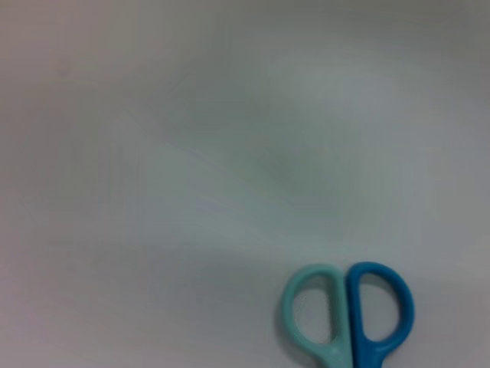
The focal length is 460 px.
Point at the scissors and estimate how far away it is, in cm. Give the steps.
Pixel: (351, 349)
Edges: (282, 315), (414, 315)
Size in the image = 414 - 282 = 132 px
Physical size ~ 5.2 cm
Distance from the camera = focal length * physical size / size in the image = 460 * 5.2 / 132 = 18.1 cm
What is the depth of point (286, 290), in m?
0.182
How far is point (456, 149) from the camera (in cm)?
20.2
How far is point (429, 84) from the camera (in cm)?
20.8
